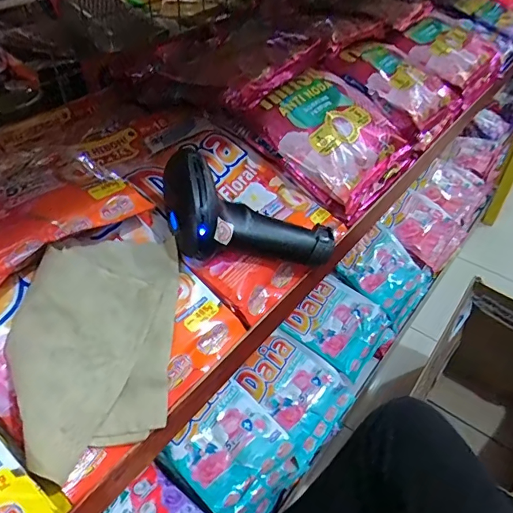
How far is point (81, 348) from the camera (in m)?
0.32
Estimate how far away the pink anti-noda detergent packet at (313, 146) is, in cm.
53.7
